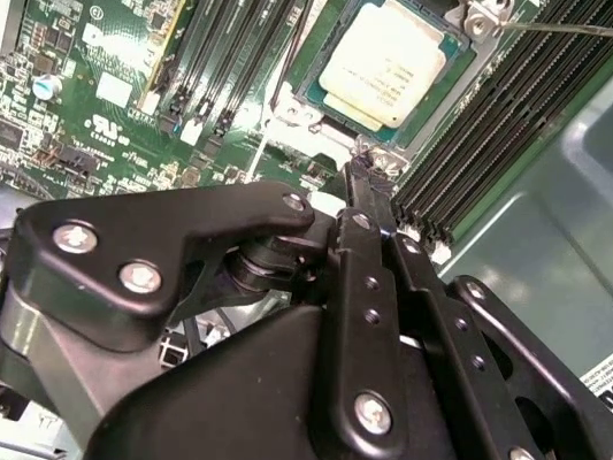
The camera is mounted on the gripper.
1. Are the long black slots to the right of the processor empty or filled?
They look empty
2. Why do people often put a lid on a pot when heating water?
A lid traps heat and steam, so the water boils faster.
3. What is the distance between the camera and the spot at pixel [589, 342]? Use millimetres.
approx. 155 millimeters
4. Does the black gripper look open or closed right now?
Its fingers look closed, or nearly so, with their tips close together.
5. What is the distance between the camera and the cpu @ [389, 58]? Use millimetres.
approx. 183 millimeters
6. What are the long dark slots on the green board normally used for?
They normally hold memory modules for the computer.
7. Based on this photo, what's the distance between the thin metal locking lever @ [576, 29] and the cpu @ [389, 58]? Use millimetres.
approx. 69 millimeters
